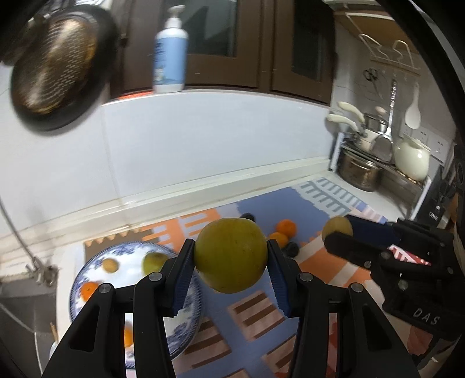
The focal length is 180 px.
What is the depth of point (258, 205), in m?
0.41
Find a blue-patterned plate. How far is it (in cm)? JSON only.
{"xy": [181, 328], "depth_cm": 17.2}
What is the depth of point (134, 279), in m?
0.23
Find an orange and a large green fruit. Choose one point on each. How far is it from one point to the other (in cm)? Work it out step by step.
Orange: pixel (284, 226), depth ≈ 31.5 cm
Large green fruit: pixel (231, 251), depth ≈ 9.7 cm
Difference in the image plane ≈ 10.2 cm
Depth difference = 31.5 - 9.7 = 21.8 cm
Total distance = √(difference in the image plane² + depth difference²) = √(10.2² + 21.8²) = 24.1 cm
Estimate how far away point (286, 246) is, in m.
0.29
